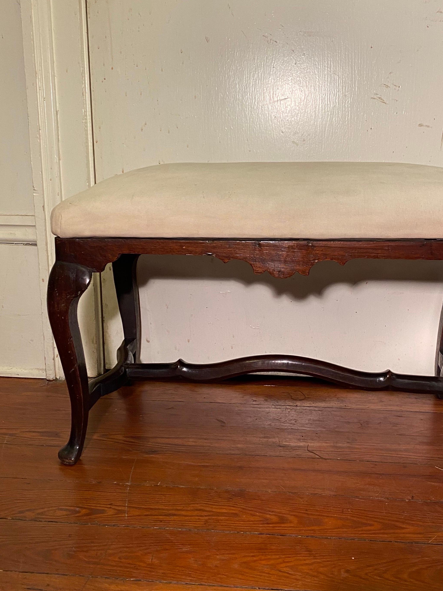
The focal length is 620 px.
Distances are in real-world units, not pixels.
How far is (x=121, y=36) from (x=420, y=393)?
1.11 m

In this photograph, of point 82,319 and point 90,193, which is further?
point 82,319

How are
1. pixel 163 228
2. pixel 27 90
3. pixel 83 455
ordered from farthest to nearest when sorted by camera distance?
pixel 27 90 → pixel 83 455 → pixel 163 228

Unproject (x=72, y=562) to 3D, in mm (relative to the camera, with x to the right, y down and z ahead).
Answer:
(-212, 383, 884)

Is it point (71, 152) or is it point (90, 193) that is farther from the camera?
point (71, 152)

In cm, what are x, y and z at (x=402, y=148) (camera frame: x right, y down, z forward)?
(43, -35, 145)

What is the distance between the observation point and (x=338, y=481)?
3.59 ft

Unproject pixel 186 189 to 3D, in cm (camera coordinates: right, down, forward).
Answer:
(-6, -18, 104)

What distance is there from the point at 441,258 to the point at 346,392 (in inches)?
23.3

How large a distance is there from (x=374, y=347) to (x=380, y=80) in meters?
0.65

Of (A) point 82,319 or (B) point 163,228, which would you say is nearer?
(B) point 163,228

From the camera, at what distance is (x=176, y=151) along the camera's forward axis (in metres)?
1.52

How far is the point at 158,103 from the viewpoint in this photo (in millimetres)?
1506

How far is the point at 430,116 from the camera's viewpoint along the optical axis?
56.0 inches

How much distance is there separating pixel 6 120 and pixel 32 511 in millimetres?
1002

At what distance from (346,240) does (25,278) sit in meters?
0.95

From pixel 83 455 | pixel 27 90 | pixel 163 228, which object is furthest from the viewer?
pixel 27 90

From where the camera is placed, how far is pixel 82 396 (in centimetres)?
116

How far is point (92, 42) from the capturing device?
4.96 feet

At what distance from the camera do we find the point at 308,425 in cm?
133

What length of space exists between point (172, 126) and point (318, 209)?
2.15 feet

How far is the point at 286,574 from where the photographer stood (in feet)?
2.77

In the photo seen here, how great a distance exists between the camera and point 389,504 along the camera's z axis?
102 cm
